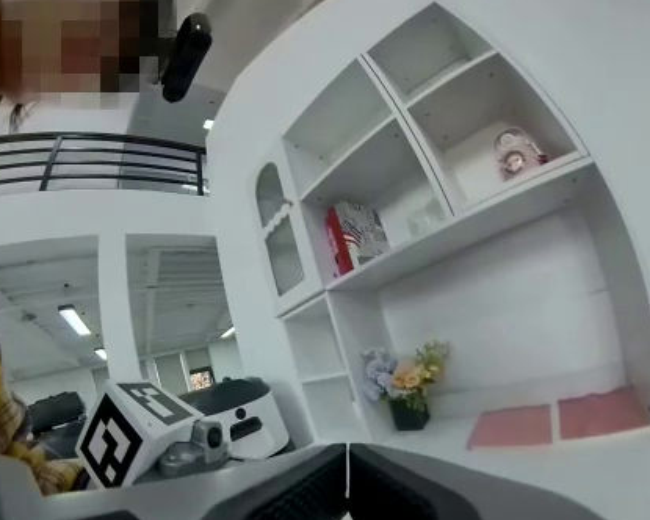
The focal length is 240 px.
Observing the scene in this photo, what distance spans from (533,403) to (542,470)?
0.893ft

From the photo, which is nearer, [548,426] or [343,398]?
[548,426]

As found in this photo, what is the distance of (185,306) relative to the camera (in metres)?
3.552

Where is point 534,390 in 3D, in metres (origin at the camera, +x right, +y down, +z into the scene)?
(0.557, 0.313, 0.414)

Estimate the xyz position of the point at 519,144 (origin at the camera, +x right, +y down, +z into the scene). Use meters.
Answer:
(0.427, -0.295, 0.442)

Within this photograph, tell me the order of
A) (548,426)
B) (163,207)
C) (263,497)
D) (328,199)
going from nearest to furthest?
(263,497)
(548,426)
(328,199)
(163,207)

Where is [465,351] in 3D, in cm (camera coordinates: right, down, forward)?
(41.6, 25.3, 58.2)

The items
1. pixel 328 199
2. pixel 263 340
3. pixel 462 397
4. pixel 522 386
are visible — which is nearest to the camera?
pixel 522 386

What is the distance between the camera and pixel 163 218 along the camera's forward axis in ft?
6.323

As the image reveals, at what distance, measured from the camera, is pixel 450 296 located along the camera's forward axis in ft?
2.112

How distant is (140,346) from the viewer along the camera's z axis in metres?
4.156

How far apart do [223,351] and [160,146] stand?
4393 millimetres

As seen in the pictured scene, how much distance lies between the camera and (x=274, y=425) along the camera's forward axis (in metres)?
0.968

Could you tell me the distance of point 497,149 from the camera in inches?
19.71

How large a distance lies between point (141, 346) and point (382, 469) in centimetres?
589.4

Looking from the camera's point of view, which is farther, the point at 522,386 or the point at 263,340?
the point at 263,340

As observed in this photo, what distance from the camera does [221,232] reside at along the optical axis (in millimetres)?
2029

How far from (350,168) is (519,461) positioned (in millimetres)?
839

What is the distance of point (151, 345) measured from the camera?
4.290 meters

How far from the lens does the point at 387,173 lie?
2.463ft

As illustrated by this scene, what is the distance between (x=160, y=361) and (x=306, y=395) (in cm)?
553.3

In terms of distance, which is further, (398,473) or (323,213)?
(323,213)

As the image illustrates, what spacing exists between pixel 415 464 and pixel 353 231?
69.1 centimetres
